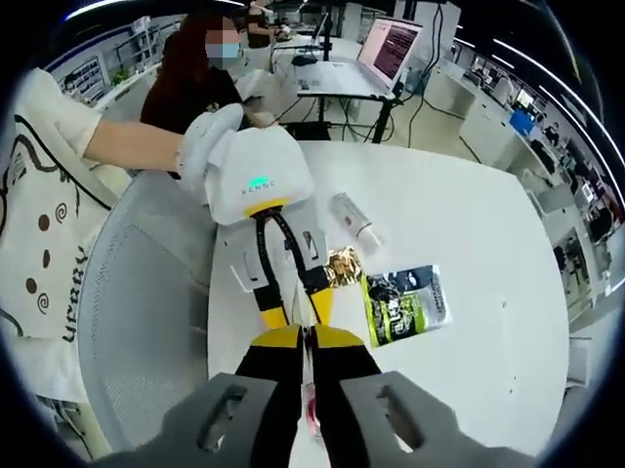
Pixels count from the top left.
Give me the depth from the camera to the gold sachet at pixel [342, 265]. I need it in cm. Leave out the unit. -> 32.9
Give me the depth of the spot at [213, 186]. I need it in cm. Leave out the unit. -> 12.1
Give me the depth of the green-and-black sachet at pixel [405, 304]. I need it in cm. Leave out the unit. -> 29.5
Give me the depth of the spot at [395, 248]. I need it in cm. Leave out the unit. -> 35.1
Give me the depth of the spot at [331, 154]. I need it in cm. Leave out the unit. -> 47.4
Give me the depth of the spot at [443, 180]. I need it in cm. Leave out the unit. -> 46.3
